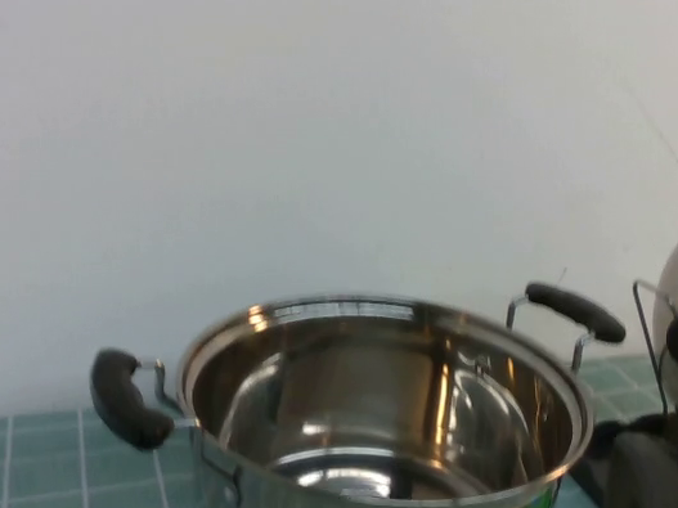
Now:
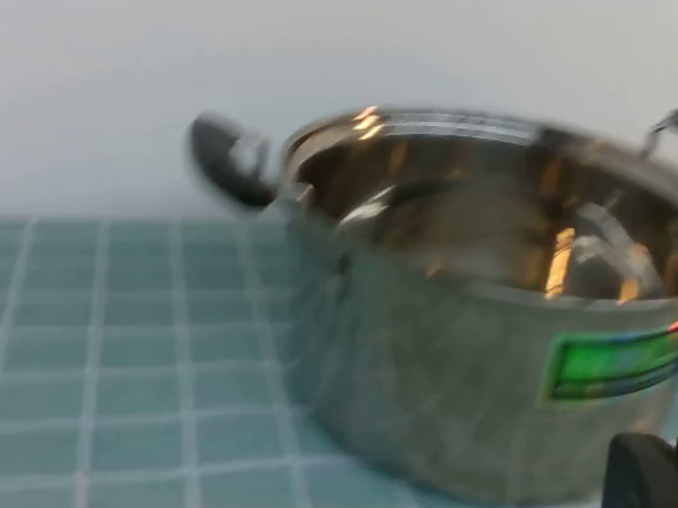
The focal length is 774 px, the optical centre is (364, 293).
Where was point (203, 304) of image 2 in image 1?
[112, 498]
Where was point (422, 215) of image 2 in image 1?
[315, 390]
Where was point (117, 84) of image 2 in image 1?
[19, 290]
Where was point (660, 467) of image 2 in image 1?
on the gripper
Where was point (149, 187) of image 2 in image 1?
[55, 379]
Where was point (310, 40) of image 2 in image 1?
[202, 235]
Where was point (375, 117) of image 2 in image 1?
[266, 312]
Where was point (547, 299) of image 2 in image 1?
[411, 500]
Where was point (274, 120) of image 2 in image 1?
[174, 306]
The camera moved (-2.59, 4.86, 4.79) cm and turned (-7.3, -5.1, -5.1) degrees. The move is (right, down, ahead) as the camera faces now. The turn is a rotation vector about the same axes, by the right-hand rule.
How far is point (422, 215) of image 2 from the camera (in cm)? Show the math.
In image 1: (315, 390)
Lens distortion: small
With the camera's turn undone = (315, 390) rotated by (7.3, 5.1, 5.1) degrees = (380, 289)
Disparity in y = 289 - 215 = 74 px
Pixels from centre = 289 - 293 = -4 px
Depth = (focal length · move down - pixels from centre · move ahead) / disparity = (774 · 4.86 - (-4) · 4.79) / 74 = (3761.64 - (-19.16)) / 74 = 3780.8 / 74 = 51.1 cm
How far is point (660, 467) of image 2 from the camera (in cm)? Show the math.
In image 1: it moves with the camera, so can't triangulate
Depth by eye ≈ 9.8 cm
